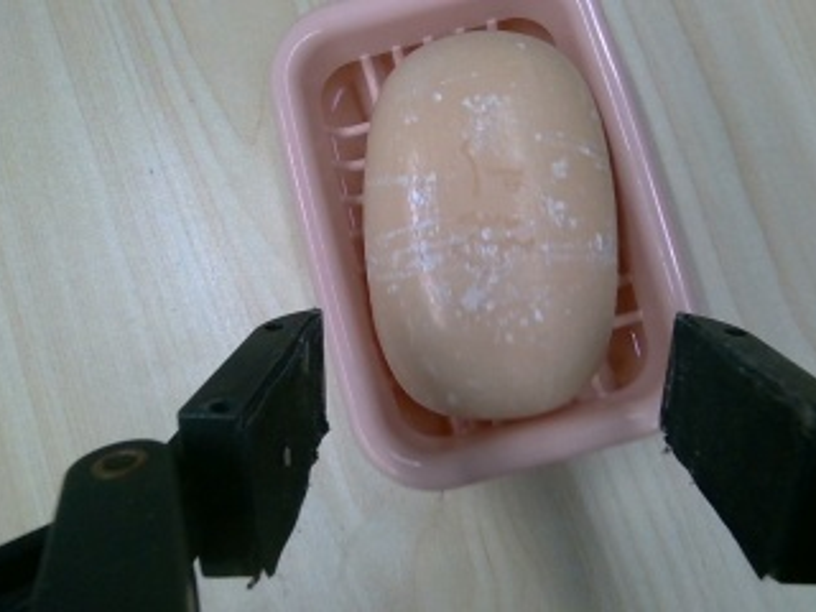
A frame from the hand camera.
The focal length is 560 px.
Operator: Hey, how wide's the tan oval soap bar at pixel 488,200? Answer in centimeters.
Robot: roughly 5.6 cm
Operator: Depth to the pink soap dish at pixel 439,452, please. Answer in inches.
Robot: I'd estimate 5.1 in.
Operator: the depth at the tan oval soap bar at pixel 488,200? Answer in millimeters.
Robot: About 119 mm from the camera.
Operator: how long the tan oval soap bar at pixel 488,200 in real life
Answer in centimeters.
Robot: It's about 8.7 cm long.
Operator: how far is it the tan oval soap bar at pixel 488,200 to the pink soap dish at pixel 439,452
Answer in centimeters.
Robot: I'd say 5.8 cm.
